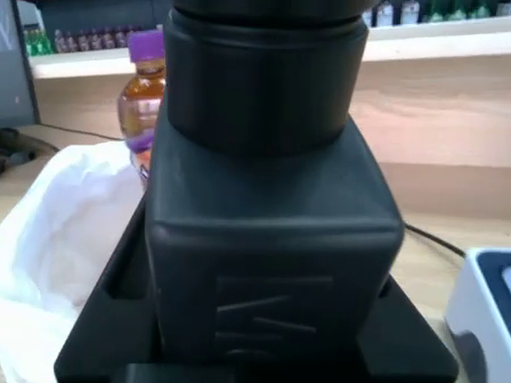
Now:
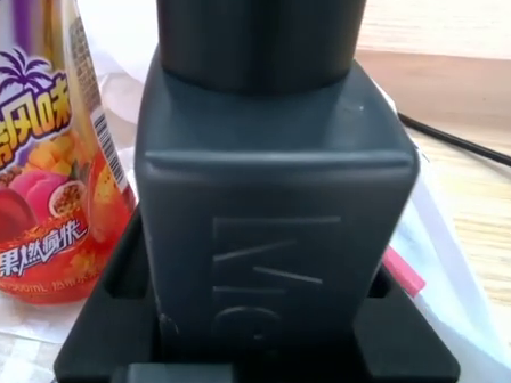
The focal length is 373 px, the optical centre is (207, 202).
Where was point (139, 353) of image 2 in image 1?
on the gripper
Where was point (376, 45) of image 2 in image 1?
hidden
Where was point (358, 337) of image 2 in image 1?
on the gripper
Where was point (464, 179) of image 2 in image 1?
hidden
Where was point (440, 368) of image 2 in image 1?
on the gripper
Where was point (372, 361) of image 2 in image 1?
on the gripper
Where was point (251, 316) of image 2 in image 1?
on the gripper
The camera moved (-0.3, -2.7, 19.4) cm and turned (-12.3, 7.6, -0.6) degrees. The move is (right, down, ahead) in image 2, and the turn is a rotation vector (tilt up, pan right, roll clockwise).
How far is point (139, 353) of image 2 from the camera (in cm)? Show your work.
In image 1: it moves with the camera, so can't triangulate
Depth by eye ≈ 6.7 cm
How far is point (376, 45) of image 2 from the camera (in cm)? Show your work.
In image 1: hidden, so can't triangulate
Depth by eye ≈ 34.2 cm
